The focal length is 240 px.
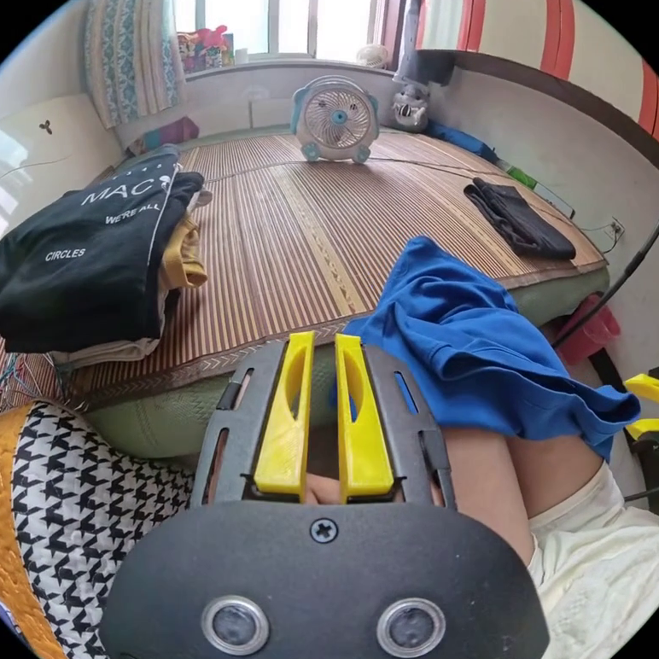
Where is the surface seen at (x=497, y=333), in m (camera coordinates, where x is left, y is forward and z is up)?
(-0.242, 0.297, -0.002)

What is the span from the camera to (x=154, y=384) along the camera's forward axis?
29.2 centimetres

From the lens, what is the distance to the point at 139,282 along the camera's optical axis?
203 millimetres

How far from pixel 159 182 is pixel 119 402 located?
0.343 meters

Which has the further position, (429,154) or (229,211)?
(429,154)

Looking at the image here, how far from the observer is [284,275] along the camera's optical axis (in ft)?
1.375

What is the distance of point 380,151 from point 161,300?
1.169m

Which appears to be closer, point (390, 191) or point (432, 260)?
point (432, 260)

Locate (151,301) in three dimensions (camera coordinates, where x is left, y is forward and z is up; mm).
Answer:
(206, 233, 36)

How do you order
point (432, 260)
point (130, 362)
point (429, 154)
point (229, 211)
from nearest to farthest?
point (130, 362), point (432, 260), point (229, 211), point (429, 154)

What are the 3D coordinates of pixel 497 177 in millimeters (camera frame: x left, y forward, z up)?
(-930, 1001, 864)

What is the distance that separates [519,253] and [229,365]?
0.759 metres

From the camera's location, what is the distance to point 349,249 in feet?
1.569

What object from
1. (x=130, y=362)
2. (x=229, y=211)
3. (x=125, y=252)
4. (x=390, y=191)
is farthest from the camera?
(x=390, y=191)

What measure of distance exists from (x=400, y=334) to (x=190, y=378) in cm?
29.9

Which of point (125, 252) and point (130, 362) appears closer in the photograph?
point (125, 252)

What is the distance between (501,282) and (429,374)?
0.381 meters

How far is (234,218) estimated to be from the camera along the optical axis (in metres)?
0.527

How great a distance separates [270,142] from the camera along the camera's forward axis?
1.040m

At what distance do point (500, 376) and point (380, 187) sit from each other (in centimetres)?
67.9

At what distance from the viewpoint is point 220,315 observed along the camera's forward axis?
0.367 metres

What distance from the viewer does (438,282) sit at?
1.322 ft

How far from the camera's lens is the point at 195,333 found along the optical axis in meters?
0.345
